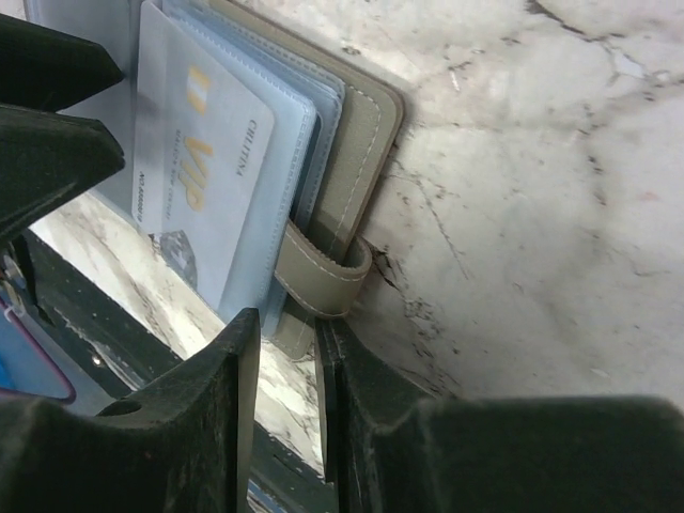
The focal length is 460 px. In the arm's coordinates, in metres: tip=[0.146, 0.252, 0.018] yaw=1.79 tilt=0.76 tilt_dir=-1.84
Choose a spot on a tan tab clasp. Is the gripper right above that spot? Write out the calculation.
Tan tab clasp: pixel (324, 280)
Where the gripper would land: (291, 314)
Error right in the image ~ 0.018 m
Error up in the image ~ 0.025 m
Image right, in the arm's axes = (cos(yaw), sin(yaw)) = (cos(1.79), sin(1.79)) = (-0.217, 0.976)
Image up, in the arm's axes = (-sin(yaw), cos(yaw)) = (-0.976, -0.217)
Move = error right * image right + error up * image up = 0.018 * (-0.217, 0.976) + 0.025 * (-0.976, -0.217) = (-0.028, 0.012) m
Target = tip + move = (0.146, 0.252) + (-0.028, 0.012) = (0.118, 0.264) m
Length of the move = sqrt((-0.028)**2 + 0.012**2) = 0.030 m
Lined up (within 0.02 m)? 0.030 >= 0.02, so no
